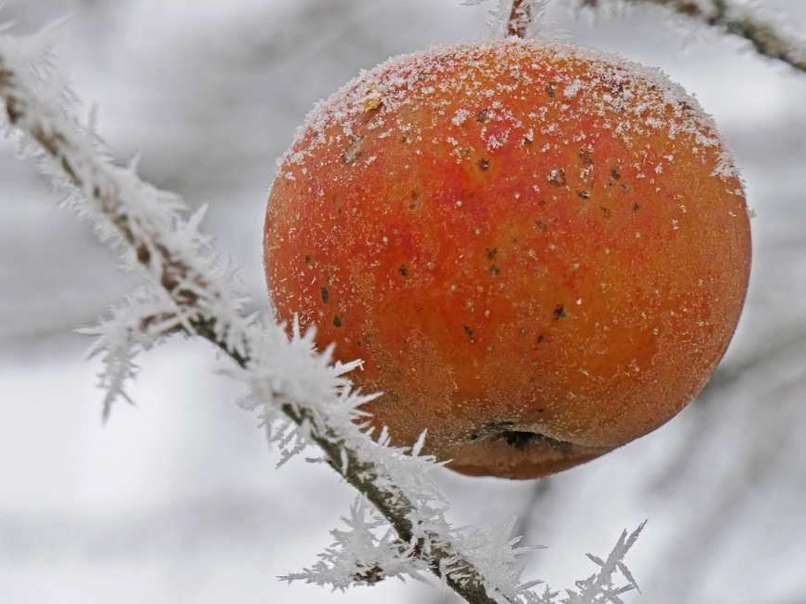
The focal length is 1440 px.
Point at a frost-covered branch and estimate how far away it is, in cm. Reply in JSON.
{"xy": [745, 22], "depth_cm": 24.0}
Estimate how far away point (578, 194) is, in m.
0.196
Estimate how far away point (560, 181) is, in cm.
19.6
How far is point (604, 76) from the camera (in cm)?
21.0
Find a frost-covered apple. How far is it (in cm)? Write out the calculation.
Location: (515, 249)
Edges: (270, 199), (742, 300)
Apparent size = √((742 - 270)² + (300 - 199)²) = 483 px
Physical size ≈ 6.7 cm
Distance from the camera = focal length × physical size / apparent size = 1440 × 6.7 / 483 = 20.0 cm
